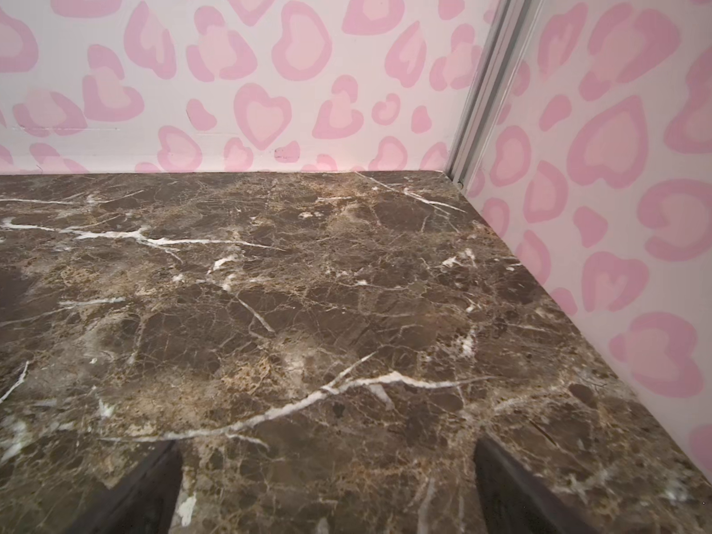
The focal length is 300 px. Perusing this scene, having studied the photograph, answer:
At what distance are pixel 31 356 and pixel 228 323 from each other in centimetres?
12.8

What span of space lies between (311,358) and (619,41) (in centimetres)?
37.4

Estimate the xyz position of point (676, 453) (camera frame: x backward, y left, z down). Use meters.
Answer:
(-0.208, -0.197, 0.108)

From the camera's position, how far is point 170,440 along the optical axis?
16.1 centimetres

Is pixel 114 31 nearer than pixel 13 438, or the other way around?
pixel 13 438

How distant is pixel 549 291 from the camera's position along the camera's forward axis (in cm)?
37.0

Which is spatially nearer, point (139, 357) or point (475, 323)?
point (139, 357)

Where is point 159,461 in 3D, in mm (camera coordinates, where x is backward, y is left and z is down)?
(-76, 53, 49)

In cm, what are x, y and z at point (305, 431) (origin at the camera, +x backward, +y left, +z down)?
(-17.7, 3.1, 9.3)

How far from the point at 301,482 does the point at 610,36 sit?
16.81 inches

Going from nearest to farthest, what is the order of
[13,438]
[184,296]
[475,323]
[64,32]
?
1. [13,438]
2. [184,296]
3. [475,323]
4. [64,32]

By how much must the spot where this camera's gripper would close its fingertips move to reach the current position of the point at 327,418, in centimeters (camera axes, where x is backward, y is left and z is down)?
(-9.1, 0.8, 3.8)

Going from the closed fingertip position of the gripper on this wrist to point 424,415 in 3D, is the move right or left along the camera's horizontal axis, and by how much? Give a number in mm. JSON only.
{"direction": "right", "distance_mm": 54}

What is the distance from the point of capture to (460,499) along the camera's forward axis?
0.550 feet

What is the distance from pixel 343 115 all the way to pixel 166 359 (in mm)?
352

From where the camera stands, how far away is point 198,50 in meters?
0.33

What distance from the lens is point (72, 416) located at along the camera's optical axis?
16.0 centimetres

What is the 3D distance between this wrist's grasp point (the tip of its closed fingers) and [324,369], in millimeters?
115

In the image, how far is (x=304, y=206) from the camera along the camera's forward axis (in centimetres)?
34.6

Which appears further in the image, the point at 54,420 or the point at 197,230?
the point at 197,230

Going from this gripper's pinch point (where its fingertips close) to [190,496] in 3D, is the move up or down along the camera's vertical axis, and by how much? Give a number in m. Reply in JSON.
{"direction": "down", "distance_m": 0.060}

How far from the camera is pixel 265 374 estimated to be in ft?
0.65

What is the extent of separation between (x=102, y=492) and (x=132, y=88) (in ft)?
1.27

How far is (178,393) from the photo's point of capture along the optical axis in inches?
7.06

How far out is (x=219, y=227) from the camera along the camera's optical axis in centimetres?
29.9

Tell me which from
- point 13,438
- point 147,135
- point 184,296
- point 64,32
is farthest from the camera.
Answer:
point 147,135

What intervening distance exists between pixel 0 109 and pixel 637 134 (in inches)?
25.93
